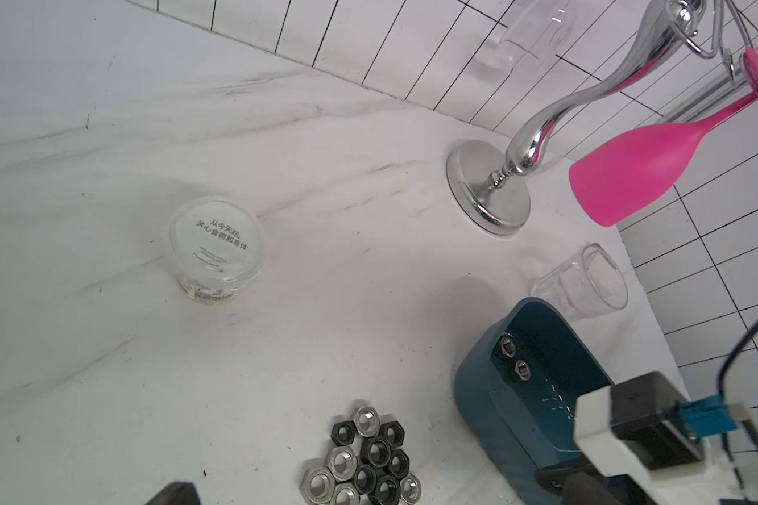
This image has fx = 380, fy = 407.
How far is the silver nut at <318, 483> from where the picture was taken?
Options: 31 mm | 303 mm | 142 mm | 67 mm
303 mm
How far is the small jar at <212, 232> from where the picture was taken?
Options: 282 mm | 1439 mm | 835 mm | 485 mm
282 mm
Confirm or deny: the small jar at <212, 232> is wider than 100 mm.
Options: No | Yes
No
